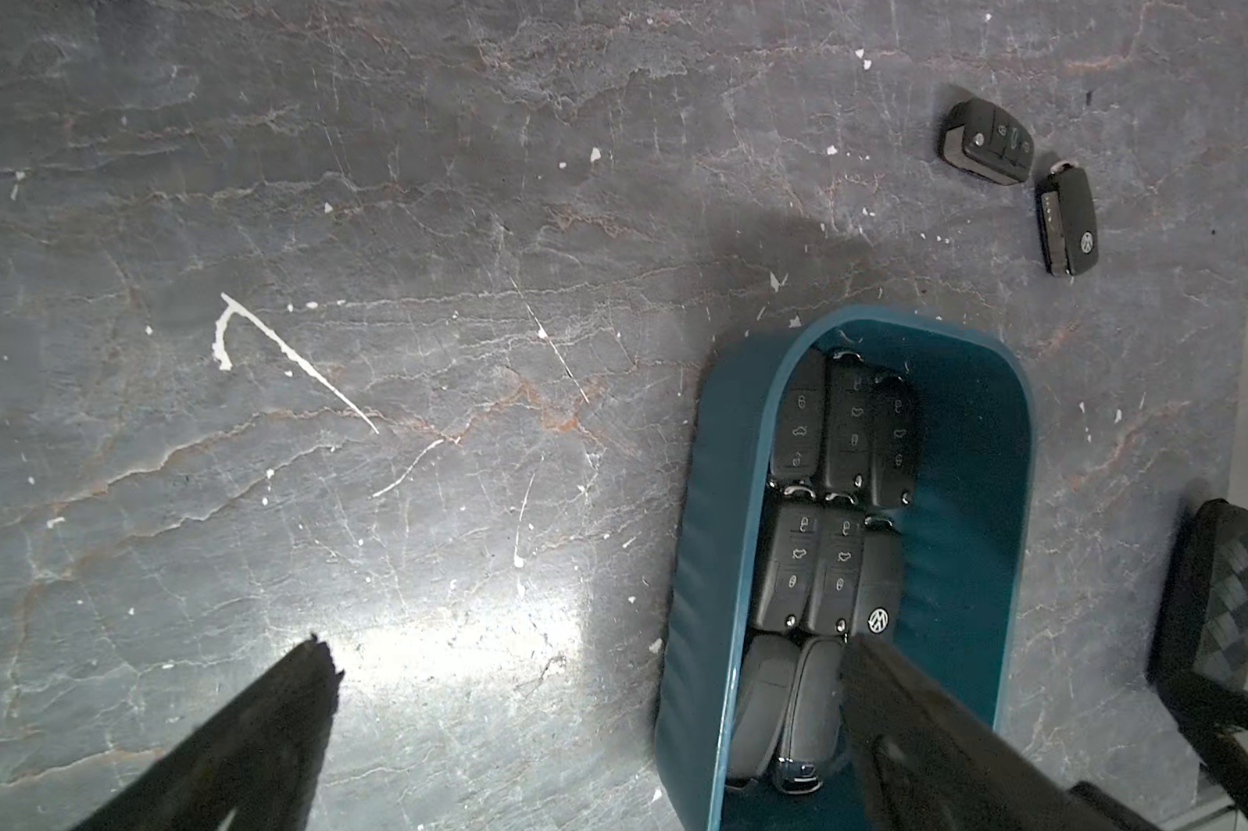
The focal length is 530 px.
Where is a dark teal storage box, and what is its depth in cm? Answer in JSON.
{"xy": [961, 526], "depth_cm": 27.5}
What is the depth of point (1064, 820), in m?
0.057
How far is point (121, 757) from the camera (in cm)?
18.3
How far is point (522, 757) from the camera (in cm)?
23.6
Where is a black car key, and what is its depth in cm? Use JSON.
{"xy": [1066, 205], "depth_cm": 33.3}
